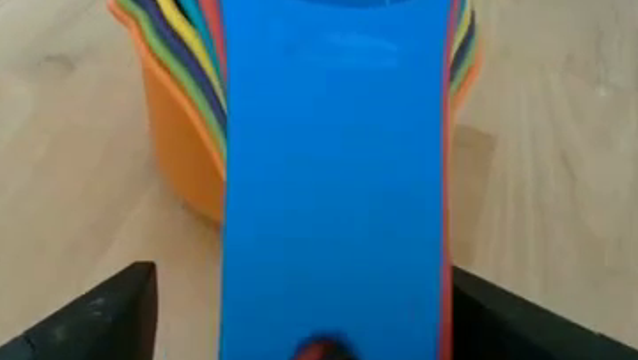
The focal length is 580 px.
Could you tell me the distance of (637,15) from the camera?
26.6 cm

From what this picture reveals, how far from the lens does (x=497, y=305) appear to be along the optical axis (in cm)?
8.7

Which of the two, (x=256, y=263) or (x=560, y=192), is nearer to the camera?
(x=256, y=263)

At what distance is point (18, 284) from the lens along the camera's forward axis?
0.453 feet

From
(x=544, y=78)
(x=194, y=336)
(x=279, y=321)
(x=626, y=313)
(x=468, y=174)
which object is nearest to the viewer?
(x=279, y=321)

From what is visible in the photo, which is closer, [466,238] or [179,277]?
[179,277]

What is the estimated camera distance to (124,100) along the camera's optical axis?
0.608 ft

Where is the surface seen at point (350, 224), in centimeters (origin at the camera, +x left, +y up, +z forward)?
(-0.4, -0.6, 8.4)

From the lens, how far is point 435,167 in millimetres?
89

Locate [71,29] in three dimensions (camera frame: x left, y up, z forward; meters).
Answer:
(0.092, 0.056, 0.202)

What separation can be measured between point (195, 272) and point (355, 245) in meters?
0.08

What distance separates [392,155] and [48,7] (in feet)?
0.58

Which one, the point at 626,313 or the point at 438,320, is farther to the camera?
the point at 626,313

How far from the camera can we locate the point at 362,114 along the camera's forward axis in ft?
0.29

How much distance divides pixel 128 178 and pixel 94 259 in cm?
2.9

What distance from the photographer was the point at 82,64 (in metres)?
0.19

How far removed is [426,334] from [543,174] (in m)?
0.13

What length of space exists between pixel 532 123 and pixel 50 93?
165 millimetres

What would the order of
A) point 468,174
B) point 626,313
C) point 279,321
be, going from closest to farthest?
point 279,321
point 626,313
point 468,174

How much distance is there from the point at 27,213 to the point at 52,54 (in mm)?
69

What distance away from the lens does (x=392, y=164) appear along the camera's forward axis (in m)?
0.09

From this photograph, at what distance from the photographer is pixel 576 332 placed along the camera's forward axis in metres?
0.08

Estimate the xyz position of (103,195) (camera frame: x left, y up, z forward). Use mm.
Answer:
(63, -5, 160)
